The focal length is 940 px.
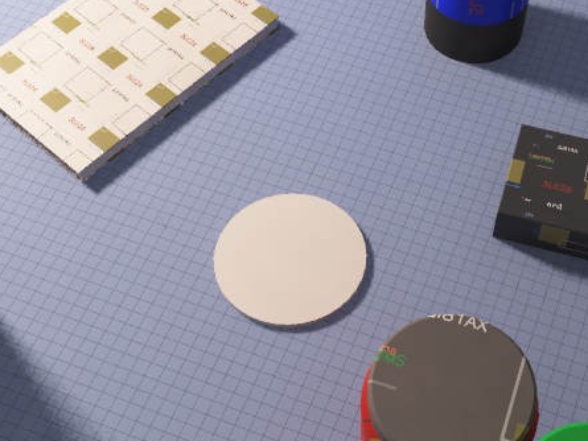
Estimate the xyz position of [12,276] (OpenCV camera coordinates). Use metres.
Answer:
(-0.184, 0.037, 0.633)

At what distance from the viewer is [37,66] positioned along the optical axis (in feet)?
2.354

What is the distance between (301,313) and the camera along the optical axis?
1.965 feet

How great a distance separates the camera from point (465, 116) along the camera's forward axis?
2.239 feet

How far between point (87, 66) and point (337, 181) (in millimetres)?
209

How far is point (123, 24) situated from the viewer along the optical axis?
2.415 ft

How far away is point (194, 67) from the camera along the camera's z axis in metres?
0.708

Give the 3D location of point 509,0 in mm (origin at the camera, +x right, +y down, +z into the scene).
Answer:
(151, -154, 661)

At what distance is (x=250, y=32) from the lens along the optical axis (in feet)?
2.375

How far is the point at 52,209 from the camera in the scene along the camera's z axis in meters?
0.661

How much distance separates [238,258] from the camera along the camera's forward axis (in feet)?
2.050

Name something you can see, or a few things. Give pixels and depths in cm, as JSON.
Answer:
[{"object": "book", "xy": [120, 56], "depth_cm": 71.8}, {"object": "box", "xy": [568, 194], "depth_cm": 60.4}]
